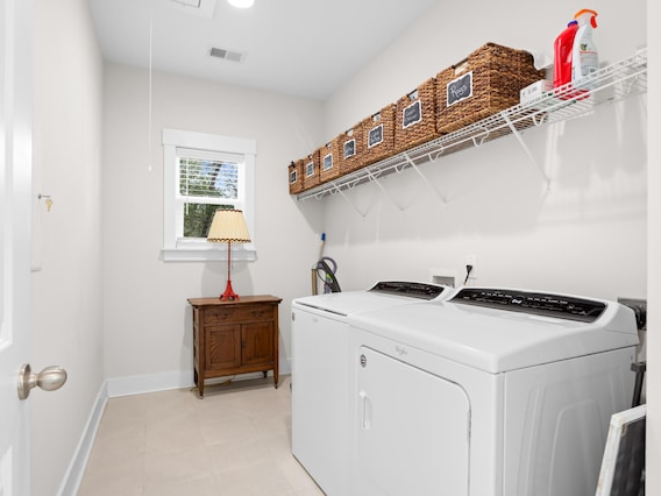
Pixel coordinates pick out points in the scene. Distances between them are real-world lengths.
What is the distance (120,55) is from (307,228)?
2099 millimetres

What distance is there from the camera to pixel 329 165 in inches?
116

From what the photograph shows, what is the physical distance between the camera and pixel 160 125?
3362 millimetres

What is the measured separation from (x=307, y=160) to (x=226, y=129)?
2.79 feet

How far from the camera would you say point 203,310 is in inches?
122

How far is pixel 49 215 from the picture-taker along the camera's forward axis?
1.56 m

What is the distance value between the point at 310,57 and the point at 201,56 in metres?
0.84

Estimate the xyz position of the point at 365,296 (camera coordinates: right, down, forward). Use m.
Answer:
(0.20, 0.27, 2.23)

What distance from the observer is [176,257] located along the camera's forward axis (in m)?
3.42

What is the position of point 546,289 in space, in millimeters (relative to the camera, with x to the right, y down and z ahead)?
(950, 182, 1728)

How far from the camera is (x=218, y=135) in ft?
11.7

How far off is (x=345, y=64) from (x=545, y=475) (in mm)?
3027

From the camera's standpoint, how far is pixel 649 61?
2.84 ft

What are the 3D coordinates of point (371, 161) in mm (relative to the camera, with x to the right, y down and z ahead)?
(250, -526, 2389)

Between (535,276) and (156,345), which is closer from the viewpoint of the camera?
(535,276)

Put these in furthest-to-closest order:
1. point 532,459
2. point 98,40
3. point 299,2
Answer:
1. point 98,40
2. point 299,2
3. point 532,459

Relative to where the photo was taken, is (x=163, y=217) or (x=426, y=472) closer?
(x=426, y=472)

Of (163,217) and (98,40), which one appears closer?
(98,40)

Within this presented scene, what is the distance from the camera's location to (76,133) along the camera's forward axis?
2.06m

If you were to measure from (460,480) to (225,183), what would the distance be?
3.16 meters

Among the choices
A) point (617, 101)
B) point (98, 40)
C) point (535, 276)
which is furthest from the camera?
point (98, 40)

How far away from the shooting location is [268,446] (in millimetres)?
2391

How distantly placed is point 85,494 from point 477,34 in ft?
10.1
